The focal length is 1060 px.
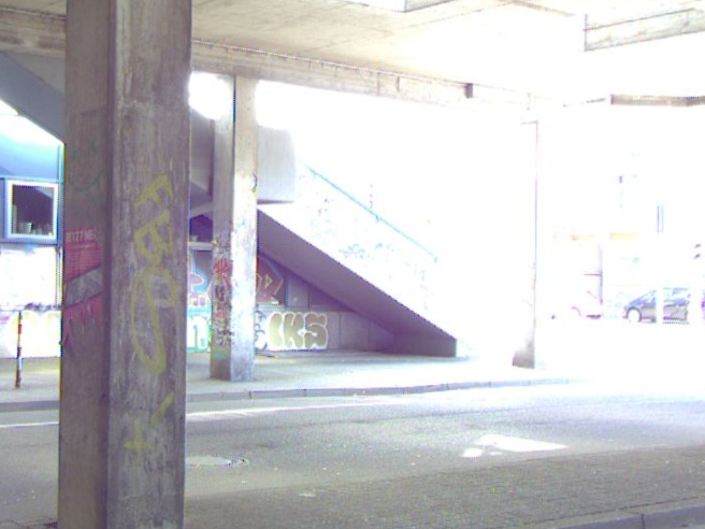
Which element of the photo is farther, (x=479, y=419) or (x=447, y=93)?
(x=447, y=93)

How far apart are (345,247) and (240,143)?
181 inches

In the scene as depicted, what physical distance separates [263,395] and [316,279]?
310 inches

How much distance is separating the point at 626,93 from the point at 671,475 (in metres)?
13.8

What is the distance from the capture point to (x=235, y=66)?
16.0m

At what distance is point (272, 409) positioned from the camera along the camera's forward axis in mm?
12274

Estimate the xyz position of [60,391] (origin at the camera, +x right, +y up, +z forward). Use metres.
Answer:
(-1.50, -0.64, 5.29)

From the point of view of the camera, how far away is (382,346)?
851 inches

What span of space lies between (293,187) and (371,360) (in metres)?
3.22

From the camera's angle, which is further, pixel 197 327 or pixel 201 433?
pixel 197 327

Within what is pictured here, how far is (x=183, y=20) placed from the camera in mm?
5337

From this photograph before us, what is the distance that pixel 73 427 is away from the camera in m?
5.18

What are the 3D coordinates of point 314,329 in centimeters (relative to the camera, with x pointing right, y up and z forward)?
(-84, -129, 2204)

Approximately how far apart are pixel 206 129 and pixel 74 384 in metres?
11.5

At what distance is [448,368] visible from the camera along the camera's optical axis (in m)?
18.4

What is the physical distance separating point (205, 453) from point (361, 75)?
10.2 metres

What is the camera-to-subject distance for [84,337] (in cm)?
516

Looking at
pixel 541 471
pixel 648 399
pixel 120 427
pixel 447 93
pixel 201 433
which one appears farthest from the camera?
pixel 447 93

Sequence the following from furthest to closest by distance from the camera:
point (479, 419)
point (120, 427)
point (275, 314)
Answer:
point (275, 314) → point (479, 419) → point (120, 427)

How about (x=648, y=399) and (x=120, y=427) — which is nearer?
(x=120, y=427)

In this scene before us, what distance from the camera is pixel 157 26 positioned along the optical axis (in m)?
5.27

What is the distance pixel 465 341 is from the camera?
73.4 feet

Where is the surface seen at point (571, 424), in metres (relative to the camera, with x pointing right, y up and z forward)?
(2.14, -1.57, 11.62)
